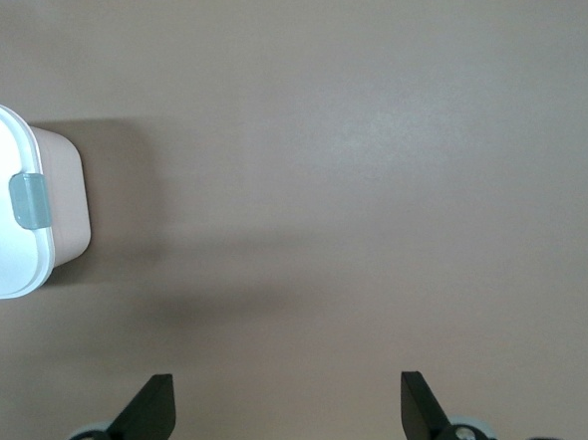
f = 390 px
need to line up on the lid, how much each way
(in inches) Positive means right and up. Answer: -13, 1
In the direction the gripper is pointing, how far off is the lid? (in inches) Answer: 12
